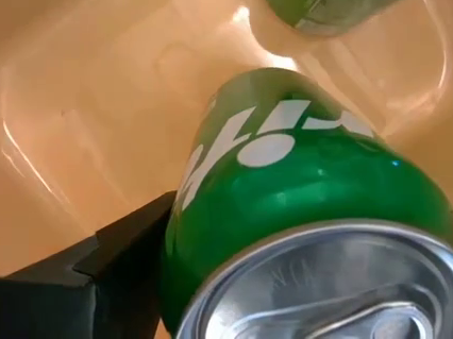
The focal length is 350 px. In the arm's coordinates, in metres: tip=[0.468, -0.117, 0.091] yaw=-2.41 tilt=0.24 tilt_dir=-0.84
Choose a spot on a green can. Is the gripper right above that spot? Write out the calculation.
Green can: pixel (290, 168)
Where the gripper would land: (288, 208)
Error right in the picture ≈ -0.003 m
Error up in the picture ≈ 0.019 m
Picture right, in the arm's axes = (cos(yaw), sin(yaw)) = (cos(-2.41), sin(-2.41)) = (-0.744, -0.668)
Picture up, in the arm's axes = (-sin(yaw), cos(yaw)) = (0.668, -0.744)
Move = error right · picture right + error up · picture up = -0.003 · (-0.744, -0.668) + 0.019 · (0.668, -0.744) = (0.015, -0.012) m
Goal = tip + move = (0.468, -0.117) + (0.015, -0.012) = (0.483, -0.129) m
Length of the move = √(0.015² + (-0.012)²) = 0.019 m
Lined up (within 0.02 m)? 0.019 < 0.02, so yes
